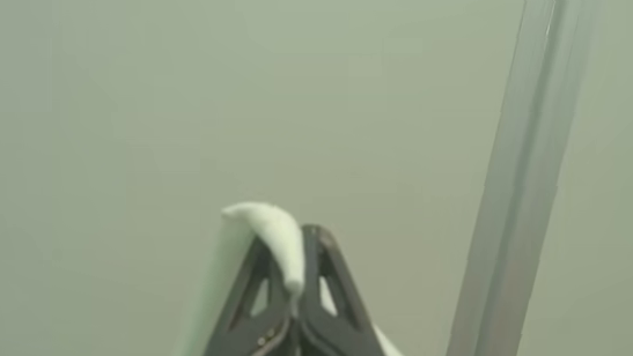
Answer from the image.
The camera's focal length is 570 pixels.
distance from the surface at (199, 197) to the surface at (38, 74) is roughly 15.2 centimeters
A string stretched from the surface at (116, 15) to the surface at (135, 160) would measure 11.1 centimeters.
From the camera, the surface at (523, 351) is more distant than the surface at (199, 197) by 8.6 centimeters.
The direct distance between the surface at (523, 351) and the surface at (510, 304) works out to 5.2 centimeters.
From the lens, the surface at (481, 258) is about 50.8 centimeters away.
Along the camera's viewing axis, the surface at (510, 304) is 52.0 centimeters out.
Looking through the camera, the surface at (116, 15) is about 42.7 centimeters away.
